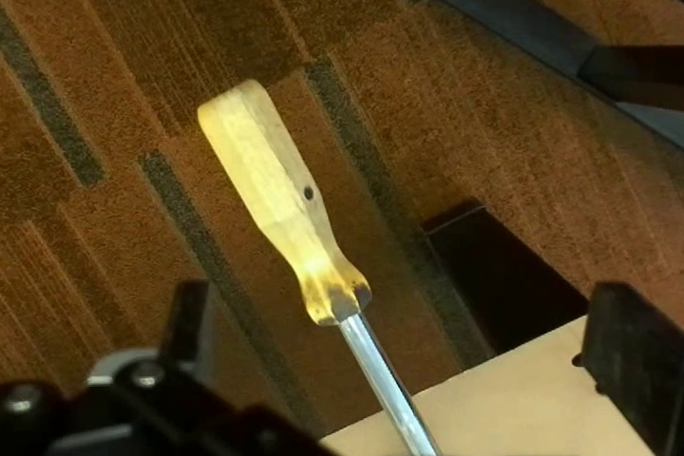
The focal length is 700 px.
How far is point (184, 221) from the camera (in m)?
1.252
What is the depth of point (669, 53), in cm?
83.7
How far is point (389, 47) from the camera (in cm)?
115.4
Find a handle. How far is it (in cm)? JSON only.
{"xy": [245, 133], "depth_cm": 31.9}
